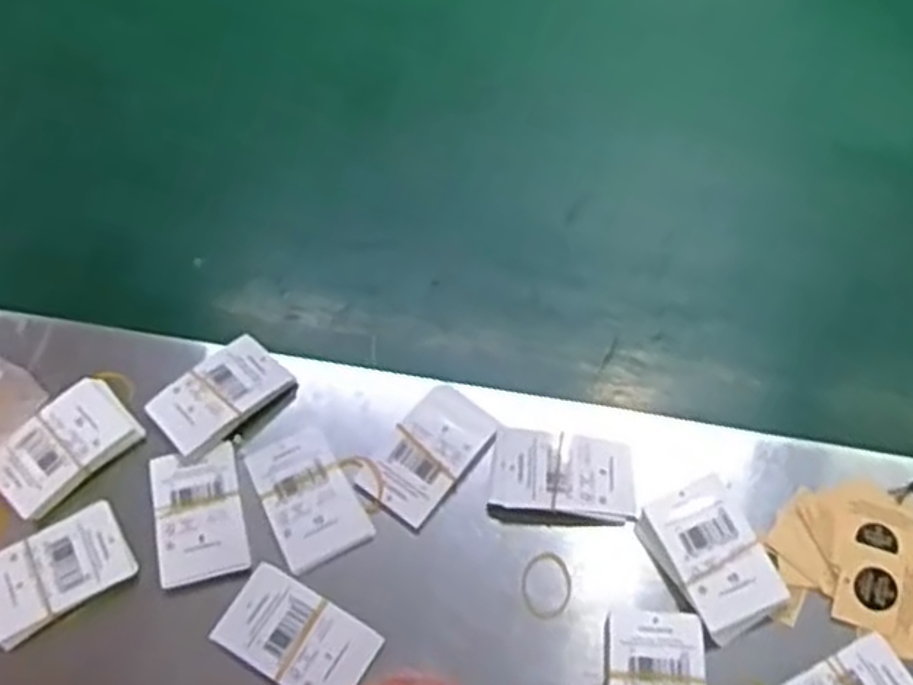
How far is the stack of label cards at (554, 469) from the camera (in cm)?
54.9
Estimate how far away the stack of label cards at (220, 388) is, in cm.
57.9
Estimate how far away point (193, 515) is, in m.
0.542
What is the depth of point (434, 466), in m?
0.559
